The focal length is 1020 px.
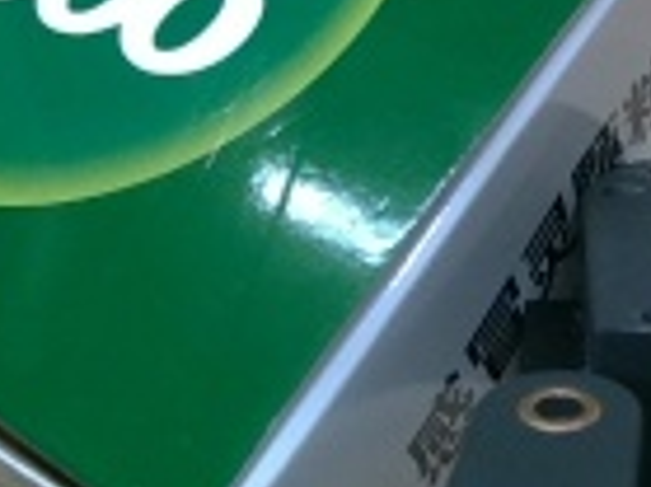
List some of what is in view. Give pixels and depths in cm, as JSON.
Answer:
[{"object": "carton", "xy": [133, 30], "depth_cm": 10.0}]

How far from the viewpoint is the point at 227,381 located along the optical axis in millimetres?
78

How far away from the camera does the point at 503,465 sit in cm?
6.5

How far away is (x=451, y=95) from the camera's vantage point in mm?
84

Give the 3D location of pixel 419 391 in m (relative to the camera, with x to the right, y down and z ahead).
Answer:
(0.008, 0.012, 0.084)

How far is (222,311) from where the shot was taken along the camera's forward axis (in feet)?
0.266

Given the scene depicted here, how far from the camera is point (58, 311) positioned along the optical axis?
0.086 m

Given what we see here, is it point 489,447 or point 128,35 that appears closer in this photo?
point 489,447

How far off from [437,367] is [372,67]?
0.026 m

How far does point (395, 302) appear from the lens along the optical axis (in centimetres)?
7.8

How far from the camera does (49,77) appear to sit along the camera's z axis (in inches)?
4.09

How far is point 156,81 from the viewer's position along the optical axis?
9.5cm

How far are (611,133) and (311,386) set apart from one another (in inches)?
1.48

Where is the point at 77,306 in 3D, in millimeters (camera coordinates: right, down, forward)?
(-18, 5, 86)

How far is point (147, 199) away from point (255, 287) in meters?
0.014

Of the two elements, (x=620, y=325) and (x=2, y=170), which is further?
(x=2, y=170)
